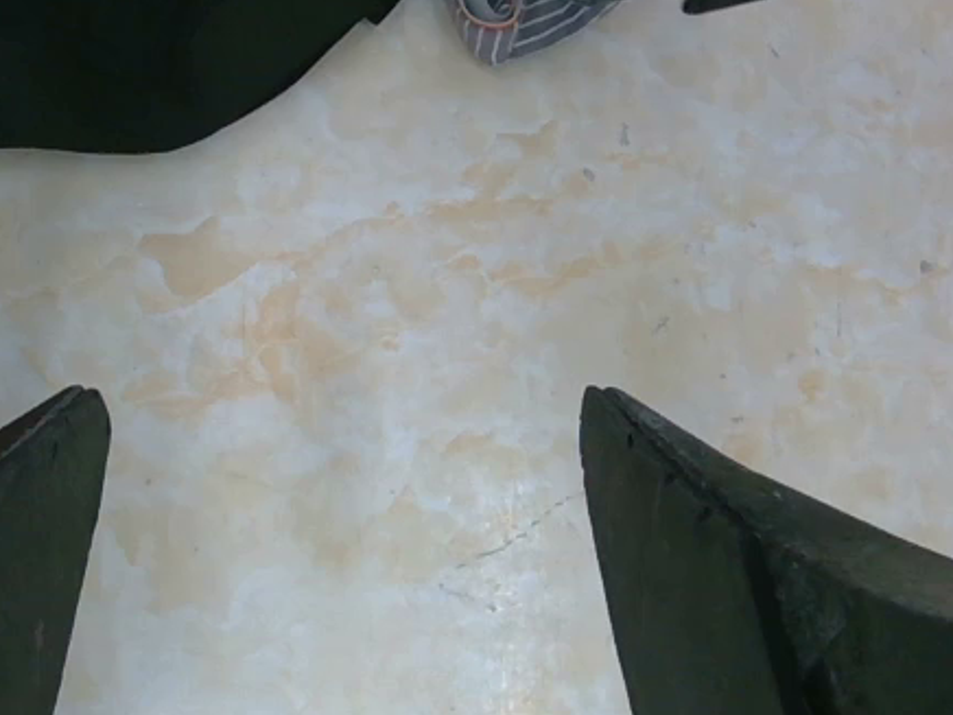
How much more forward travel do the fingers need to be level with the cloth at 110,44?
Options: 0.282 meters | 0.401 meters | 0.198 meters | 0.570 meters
0.198 meters
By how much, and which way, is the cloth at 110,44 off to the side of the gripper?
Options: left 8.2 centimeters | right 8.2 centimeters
left 8.2 centimeters
